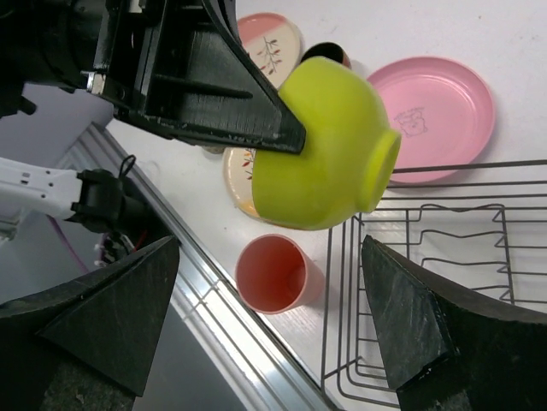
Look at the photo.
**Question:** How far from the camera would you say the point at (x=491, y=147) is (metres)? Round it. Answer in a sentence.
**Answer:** Along the camera's viewing axis, the point at (x=491, y=147) is 0.45 m out.

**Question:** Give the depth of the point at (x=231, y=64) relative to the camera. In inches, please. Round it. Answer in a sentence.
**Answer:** The range from the camera to the point at (x=231, y=64) is 7 in.

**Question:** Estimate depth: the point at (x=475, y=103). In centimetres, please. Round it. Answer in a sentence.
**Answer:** The point at (x=475, y=103) appears at a camera distance of 46 cm.

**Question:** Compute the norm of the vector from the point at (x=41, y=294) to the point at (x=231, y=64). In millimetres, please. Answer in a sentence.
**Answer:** The real-world distance between the point at (x=41, y=294) and the point at (x=231, y=64) is approximately 133 mm.

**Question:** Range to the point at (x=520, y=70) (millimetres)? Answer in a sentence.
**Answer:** The point at (x=520, y=70) lies at roughly 463 mm from the camera.

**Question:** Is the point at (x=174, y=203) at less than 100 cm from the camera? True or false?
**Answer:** true

